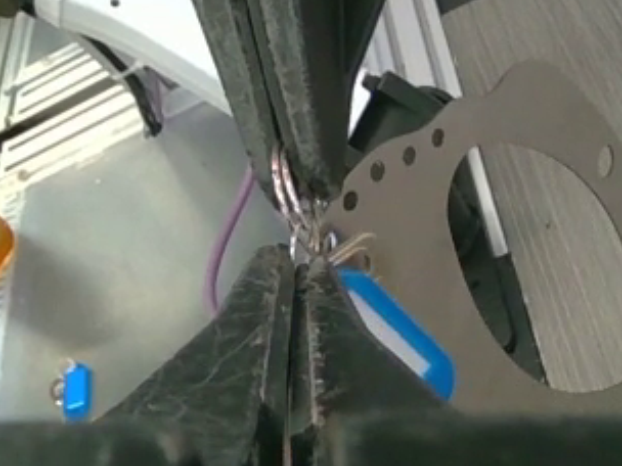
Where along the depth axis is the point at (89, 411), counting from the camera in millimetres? 715
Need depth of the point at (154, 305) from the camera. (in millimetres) 740
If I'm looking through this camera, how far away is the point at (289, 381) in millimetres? 94
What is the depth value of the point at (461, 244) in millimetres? 601
